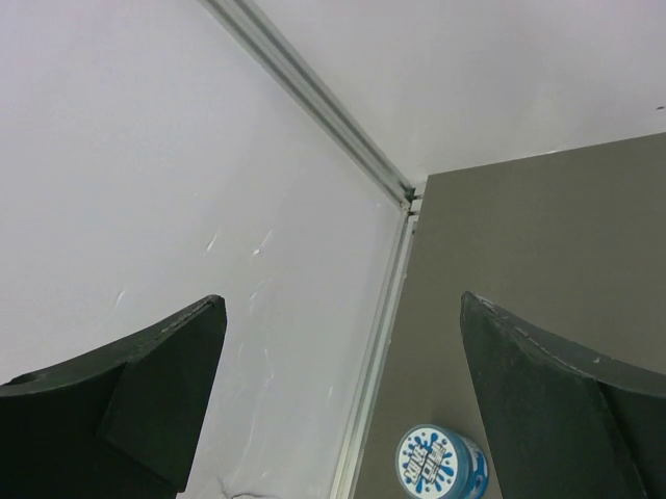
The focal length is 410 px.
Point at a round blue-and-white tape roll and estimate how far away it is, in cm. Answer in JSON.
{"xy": [442, 465], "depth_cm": 35.5}
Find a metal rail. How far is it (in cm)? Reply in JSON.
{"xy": [380, 312], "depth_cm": 60.6}
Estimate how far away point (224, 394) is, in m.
0.435
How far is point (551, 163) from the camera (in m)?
0.511
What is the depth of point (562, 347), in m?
0.092
